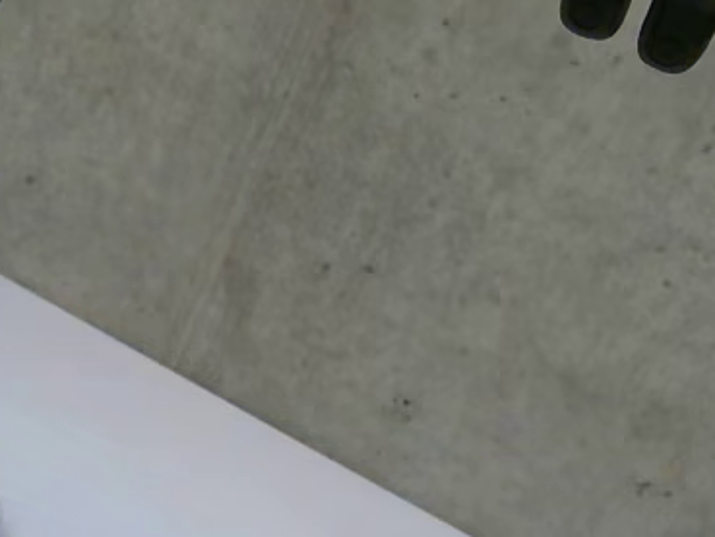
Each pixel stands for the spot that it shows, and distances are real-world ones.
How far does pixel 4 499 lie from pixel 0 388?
13.0 cm

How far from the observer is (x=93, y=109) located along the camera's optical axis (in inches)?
28.37

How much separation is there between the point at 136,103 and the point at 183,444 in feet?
1.03

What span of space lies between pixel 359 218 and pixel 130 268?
0.756ft

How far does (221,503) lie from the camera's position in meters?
0.56

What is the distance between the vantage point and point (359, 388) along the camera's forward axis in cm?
67.5

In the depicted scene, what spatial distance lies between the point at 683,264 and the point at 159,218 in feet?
1.50

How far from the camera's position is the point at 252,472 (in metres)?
0.62

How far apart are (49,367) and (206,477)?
0.558 feet

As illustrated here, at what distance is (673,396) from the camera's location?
602 millimetres

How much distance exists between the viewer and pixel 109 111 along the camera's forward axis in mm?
716

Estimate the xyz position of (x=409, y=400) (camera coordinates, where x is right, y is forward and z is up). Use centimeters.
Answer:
(4.5, 66.3, -11.3)

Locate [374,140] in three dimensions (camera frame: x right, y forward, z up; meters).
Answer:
(0.015, 0.648, 0.109)

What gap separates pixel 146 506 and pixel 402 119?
0.36 m

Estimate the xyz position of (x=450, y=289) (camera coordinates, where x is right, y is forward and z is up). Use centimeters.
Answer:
(7.8, 64.3, -1.8)

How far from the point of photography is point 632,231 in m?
0.60

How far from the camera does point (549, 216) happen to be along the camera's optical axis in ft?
2.02

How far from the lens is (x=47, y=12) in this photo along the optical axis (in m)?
0.72
